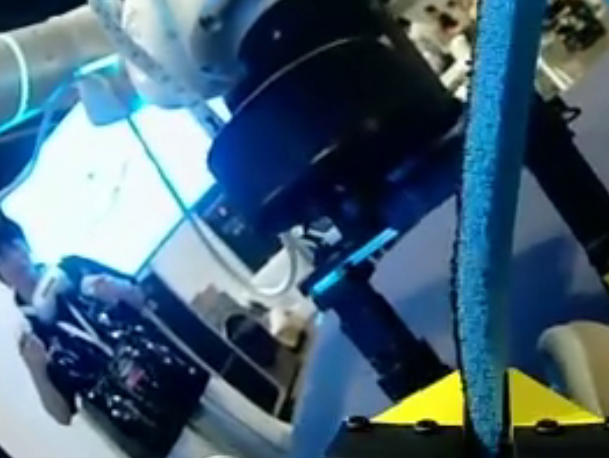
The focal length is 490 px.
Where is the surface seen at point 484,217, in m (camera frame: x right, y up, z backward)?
(0.029, 0.002, -0.076)

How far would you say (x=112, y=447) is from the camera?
2.756m

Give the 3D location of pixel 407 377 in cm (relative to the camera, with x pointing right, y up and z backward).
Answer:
(4.2, -6.5, -20.4)

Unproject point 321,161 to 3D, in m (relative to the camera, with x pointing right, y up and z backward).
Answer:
(0.004, 0.017, -0.123)

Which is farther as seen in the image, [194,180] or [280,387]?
[280,387]

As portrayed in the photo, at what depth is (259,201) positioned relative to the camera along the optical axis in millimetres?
133

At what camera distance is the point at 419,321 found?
20.22 inches

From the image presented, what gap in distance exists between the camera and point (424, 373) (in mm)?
205

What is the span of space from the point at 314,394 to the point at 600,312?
42.1cm

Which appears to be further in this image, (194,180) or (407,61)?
(194,180)

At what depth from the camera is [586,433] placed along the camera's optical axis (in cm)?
7.3

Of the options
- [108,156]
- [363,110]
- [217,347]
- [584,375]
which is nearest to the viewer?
[584,375]

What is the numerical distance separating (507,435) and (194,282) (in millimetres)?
3678

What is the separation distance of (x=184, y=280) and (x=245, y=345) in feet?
2.091

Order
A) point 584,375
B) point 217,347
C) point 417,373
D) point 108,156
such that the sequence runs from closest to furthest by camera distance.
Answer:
point 584,375 → point 417,373 → point 108,156 → point 217,347

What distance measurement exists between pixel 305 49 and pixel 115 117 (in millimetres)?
532

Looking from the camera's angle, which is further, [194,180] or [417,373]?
[194,180]

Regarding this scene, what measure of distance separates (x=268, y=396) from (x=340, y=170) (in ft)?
10.868

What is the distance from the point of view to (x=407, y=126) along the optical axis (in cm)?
13.2

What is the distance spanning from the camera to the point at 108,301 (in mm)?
1585

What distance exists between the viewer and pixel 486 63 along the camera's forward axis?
70 mm

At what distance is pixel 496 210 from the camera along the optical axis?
7.5 centimetres

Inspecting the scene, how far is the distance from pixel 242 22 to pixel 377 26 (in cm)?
5.4
